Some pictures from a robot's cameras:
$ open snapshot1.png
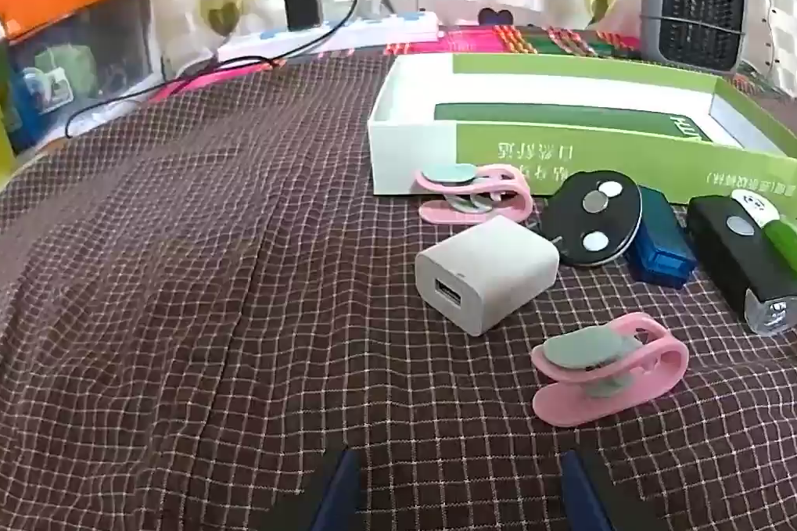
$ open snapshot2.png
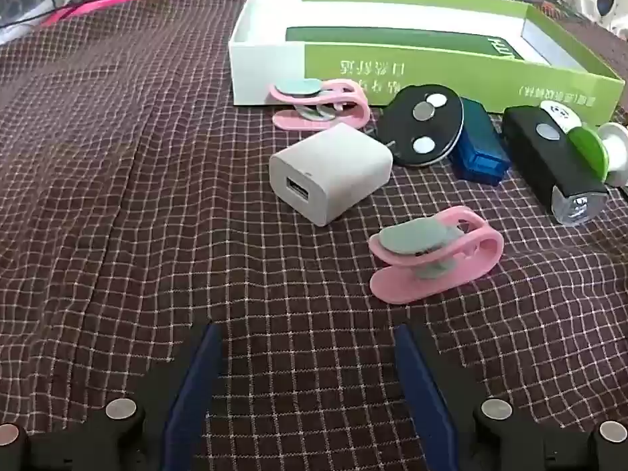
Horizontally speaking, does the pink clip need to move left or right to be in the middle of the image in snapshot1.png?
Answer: left
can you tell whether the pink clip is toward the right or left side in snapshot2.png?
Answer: right
